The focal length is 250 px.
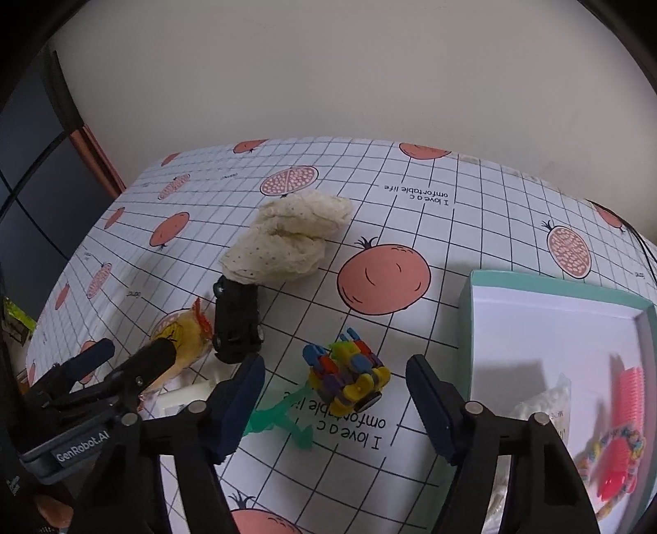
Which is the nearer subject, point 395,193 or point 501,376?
point 501,376

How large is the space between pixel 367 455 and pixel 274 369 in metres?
0.082

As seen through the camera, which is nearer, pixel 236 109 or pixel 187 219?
pixel 187 219

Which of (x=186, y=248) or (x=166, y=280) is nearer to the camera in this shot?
(x=166, y=280)

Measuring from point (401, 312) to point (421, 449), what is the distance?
0.091 m

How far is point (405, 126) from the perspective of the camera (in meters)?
0.279

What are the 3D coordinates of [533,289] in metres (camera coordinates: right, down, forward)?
(0.139, 0.000, 0.135)

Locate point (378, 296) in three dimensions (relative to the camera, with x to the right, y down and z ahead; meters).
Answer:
(0.032, 0.005, 0.177)

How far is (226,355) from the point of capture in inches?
5.83

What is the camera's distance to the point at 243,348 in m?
0.147

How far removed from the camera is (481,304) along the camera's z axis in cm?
15.4

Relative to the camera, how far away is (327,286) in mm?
189

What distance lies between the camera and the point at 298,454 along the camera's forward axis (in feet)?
0.421

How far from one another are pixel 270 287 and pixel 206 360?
3.09 inches

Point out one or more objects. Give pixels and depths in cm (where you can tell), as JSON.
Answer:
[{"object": "pink comb", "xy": [623, 406]}, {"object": "teal-rimmed white box", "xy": [553, 287]}, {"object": "multicoloured block toy", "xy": [347, 376], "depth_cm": 11.9}]

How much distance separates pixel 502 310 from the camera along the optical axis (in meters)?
0.148

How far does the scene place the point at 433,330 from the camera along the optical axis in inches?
6.15

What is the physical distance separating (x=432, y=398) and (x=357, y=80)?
0.369 meters
